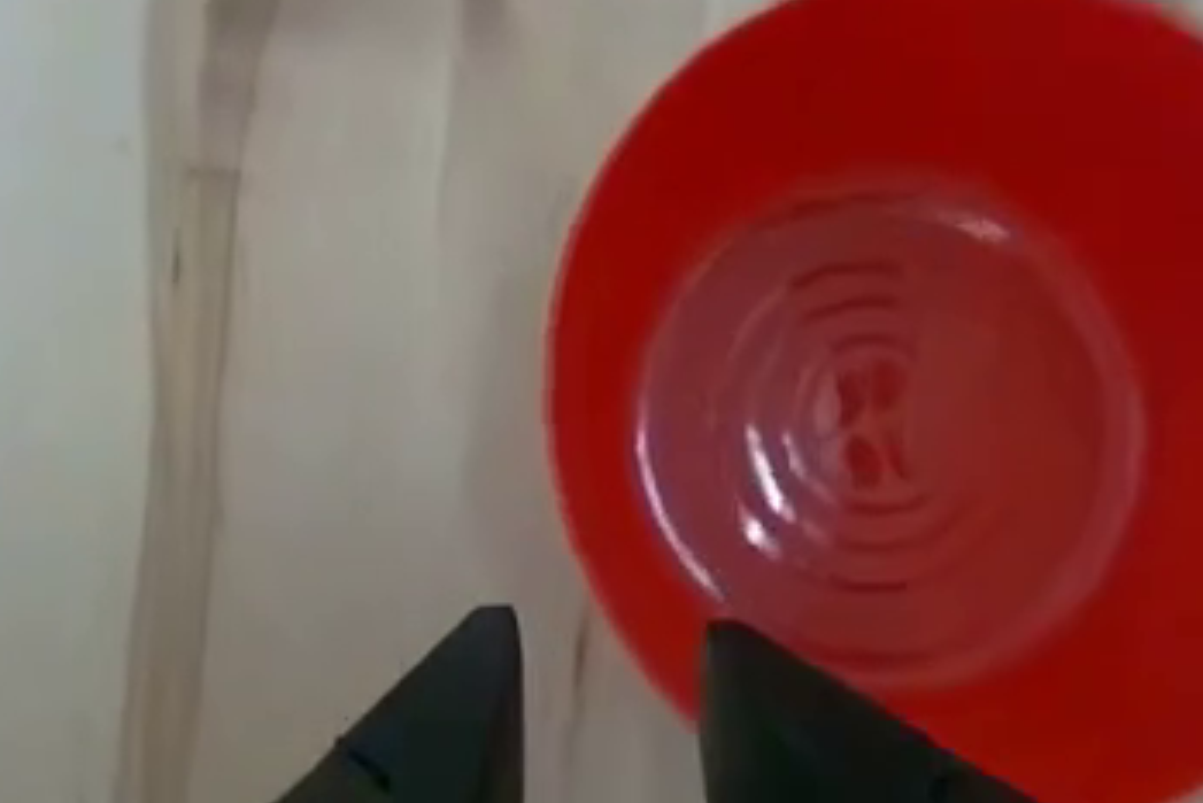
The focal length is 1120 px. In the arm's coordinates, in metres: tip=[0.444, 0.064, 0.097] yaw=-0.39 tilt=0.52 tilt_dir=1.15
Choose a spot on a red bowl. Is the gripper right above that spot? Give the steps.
Red bowl: pixel (977, 384)
Going straight down, the gripper lands at: (577, 662)
Offset right in the image ≈ 0.068 m
Offset up in the image ≈ 0.047 m
Image right, in the arm's axes = (cos(yaw), sin(yaw)) = (cos(-0.39), sin(-0.39)) = (0.925, -0.380)
Image up, in the arm's axes = (-sin(yaw), cos(yaw)) = (0.380, 0.925)
Move = offset right * image right + offset up * image up = 0.068 * (0.925, -0.380) + 0.047 * (0.380, 0.925) = (0.081, 0.018) m
Goal = tip + move = (0.444, 0.064) + (0.081, 0.018) = (0.525, 0.082) m
Distance to move = sqrt(0.081^2 + 0.018^2) = 0.083 m
Lined up (within 0.02 m)? 0.083 >= 0.02, so no
